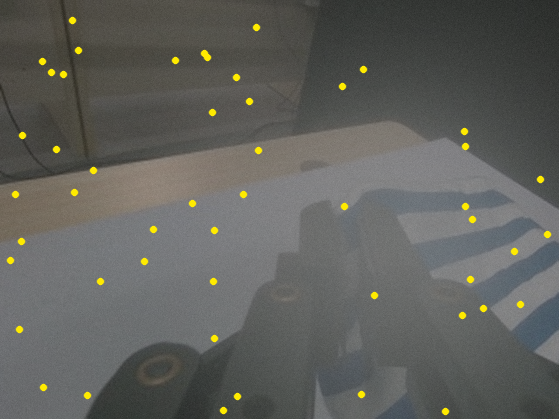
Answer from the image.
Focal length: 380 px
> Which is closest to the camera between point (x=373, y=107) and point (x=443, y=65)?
Point (x=443, y=65)
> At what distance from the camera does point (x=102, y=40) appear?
124.6 cm
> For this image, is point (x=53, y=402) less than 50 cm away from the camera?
Yes
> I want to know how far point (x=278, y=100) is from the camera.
216.7 cm
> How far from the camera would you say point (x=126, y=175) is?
40.9 cm
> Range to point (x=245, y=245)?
33.1 cm
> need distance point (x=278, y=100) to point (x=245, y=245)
194.9 cm
